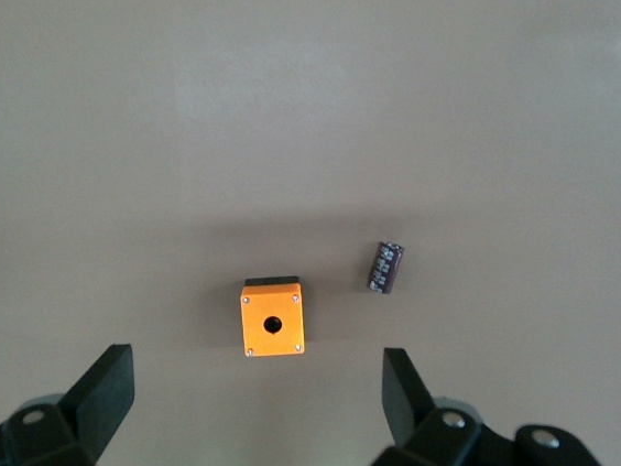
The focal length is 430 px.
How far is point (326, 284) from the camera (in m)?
0.565
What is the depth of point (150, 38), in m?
0.514
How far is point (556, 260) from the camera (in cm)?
56.6
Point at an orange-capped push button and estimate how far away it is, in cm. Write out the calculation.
Position in the image: (271, 301)
Edges: (270, 277), (274, 355)
Size in pixels = √((274 − 270)² + (355 − 277)²) = 78 px
Actual size ≈ 9.5 cm
Distance = focal length × actual size ÷ size in pixels = 430 × 9.5 ÷ 78 = 52.4 cm
